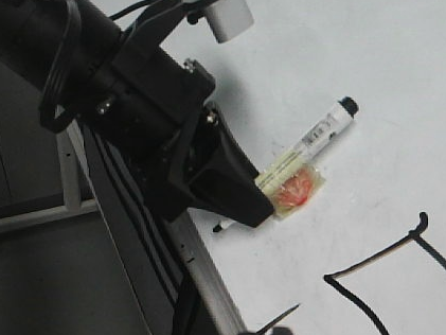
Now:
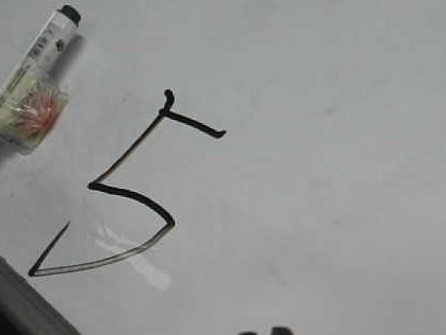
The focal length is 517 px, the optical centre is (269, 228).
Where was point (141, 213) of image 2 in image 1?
[365, 327]
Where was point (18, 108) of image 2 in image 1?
[281, 187]
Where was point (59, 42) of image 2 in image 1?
[333, 134]
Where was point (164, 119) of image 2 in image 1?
[412, 242]
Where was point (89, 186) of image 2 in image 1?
[324, 277]
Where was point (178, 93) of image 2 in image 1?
[432, 221]
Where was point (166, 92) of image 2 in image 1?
[421, 214]
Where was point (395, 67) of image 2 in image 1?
out of view
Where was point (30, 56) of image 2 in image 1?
[303, 142]
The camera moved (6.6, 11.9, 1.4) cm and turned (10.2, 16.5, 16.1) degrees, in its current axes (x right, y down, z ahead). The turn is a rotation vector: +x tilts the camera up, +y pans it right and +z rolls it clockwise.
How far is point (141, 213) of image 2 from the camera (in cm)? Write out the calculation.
In image 1: (365, 327)
Lens distortion: small
Corrected for the turn = (365, 327) rotated by (-10.2, -16.5, -16.1) degrees = (255, 412)
Disparity in y = 412 - 213 = 199 px
Pixels from centre = 412 - 228 = 184 px
Depth = (focal length * move down - pixels from centre * move ahead) / disparity = (517 * 11.9 - 184 * 1.4) / 199 = (6152.3 - 257.6) / 199 = 5894.7 / 199 = 29.6 cm
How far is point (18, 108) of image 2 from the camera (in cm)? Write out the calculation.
In image 1: (281, 187)
Lens distortion: small
Corrected for the turn = (281, 187) rotated by (-10.2, -16.5, -16.1) degrees = (131, 299)
Disparity in y = 299 - 108 = 191 px
Pixels from centre = 299 - 228 = 71 px
Depth = (focal length * move down - pixels from centre * move ahead) / disparity = (517 * 11.9 - 71 * 1.4) / 191 = (6152.3 - 99.4) / 191 = 6052.9 / 191 = 31.7 cm
